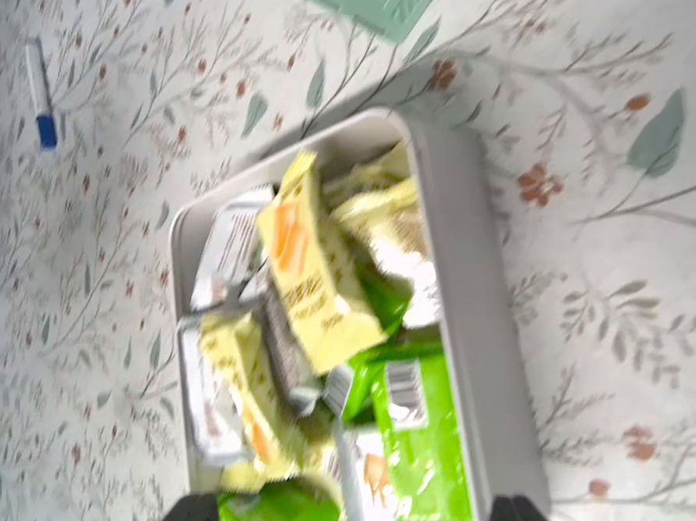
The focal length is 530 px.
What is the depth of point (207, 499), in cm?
9.5
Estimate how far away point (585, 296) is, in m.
0.223
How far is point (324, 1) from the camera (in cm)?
24.5
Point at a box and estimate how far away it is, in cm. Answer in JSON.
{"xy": [493, 397], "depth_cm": 21.9}
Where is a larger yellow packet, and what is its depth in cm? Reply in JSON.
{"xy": [331, 315], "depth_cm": 22.9}
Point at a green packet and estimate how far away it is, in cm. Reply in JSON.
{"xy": [274, 520], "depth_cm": 26.0}
